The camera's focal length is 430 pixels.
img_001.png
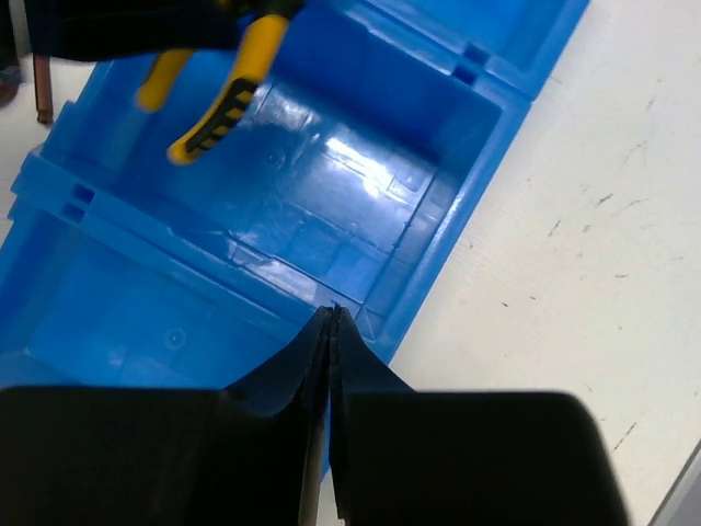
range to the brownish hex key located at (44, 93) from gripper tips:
30.4 centimeters
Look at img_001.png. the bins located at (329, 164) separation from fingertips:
18.9 centimeters
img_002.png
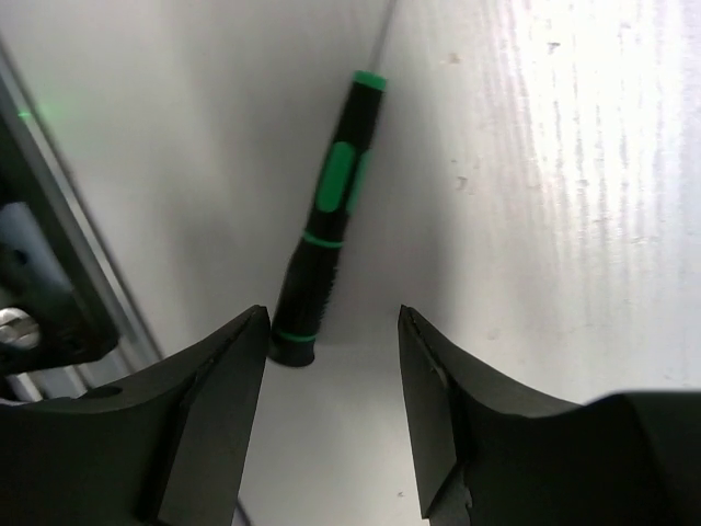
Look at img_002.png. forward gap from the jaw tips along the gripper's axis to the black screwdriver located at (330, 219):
1.2 centimeters
